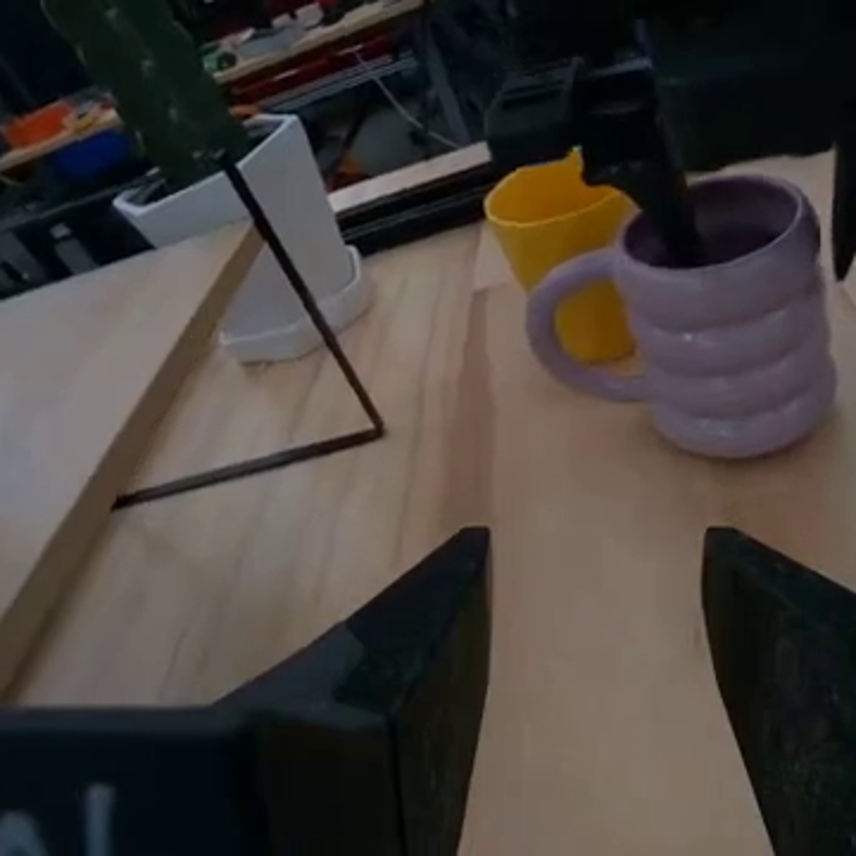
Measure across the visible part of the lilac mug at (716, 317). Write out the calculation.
Real size ≈ 13.2 cm
Edges: (529, 339), (825, 305)
Size in pixels = √((825 − 529)² + (339 − 305)²) = 298 px
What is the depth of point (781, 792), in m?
0.082
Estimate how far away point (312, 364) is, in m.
0.558
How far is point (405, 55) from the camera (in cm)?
327.0
